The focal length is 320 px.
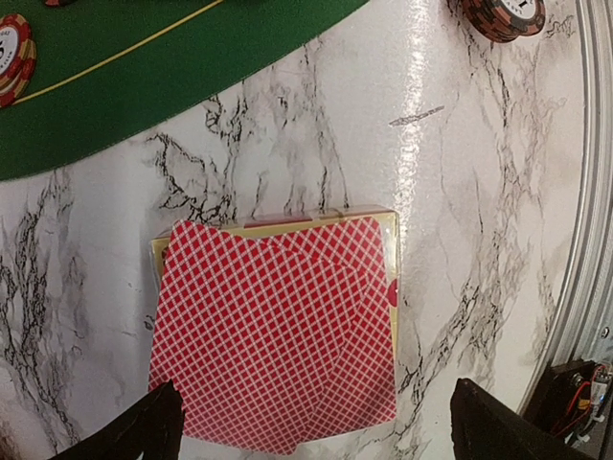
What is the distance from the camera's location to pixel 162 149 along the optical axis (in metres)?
0.118

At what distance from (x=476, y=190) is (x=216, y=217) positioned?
0.389 feet

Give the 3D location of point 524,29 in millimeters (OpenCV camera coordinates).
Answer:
(96, -94, 103)

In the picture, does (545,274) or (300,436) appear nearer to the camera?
(300,436)

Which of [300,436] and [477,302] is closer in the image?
[300,436]

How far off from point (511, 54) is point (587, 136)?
0.253ft

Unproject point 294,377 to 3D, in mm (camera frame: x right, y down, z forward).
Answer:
(-6, 49, 106)

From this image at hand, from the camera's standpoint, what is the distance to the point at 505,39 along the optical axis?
0.401 ft

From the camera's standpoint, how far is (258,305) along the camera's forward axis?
9.8 cm

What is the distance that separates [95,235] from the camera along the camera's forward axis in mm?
120

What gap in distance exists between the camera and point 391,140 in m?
0.130

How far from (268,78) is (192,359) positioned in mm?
109

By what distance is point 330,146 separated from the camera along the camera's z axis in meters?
0.127

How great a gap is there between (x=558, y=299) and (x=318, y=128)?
182mm

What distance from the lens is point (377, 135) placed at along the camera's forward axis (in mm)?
129

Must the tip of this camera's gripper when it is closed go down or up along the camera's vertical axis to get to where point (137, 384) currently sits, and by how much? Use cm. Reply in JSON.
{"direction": "down", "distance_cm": 2.3}

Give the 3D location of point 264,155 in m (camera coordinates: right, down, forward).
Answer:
(-0.019, -0.032, 0.124)

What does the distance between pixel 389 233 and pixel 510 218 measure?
8.1cm

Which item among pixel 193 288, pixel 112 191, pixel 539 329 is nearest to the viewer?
pixel 193 288

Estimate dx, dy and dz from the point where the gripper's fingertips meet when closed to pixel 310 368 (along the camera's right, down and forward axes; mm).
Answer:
(-2, -8, 13)

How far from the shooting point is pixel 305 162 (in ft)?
0.417

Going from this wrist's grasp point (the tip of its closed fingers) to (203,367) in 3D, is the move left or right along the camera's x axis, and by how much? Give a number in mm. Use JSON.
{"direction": "left", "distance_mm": 38}

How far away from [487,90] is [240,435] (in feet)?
0.620

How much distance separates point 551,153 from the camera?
142mm

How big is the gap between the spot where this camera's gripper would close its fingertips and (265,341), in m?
0.026

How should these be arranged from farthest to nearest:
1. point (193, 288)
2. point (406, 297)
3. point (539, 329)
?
point (539, 329) > point (406, 297) > point (193, 288)
